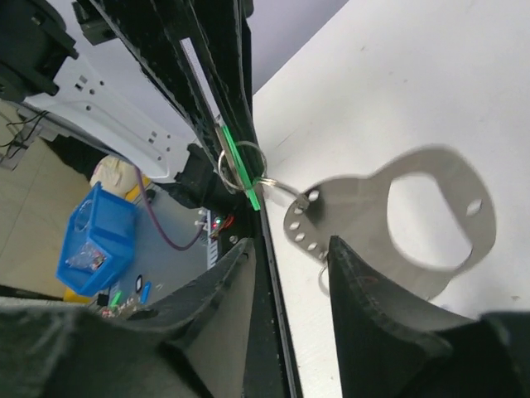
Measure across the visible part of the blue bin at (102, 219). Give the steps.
Real size ≈ 24.5 cm
Edges: (70, 288), (125, 200)
Apparent size = √((125 - 70)² + (288 - 200)²) = 104 px
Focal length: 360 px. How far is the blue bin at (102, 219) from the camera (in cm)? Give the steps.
Depth = focal length × real size / apparent size = 360 × 24.5 / 104 = 84.8 cm
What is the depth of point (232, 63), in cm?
12.9
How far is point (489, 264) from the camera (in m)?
0.309
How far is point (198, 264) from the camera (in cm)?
63.3
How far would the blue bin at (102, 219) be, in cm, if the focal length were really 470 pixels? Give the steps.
Depth = focal length × real size / apparent size = 470 × 24.5 / 104 = 110.7 cm
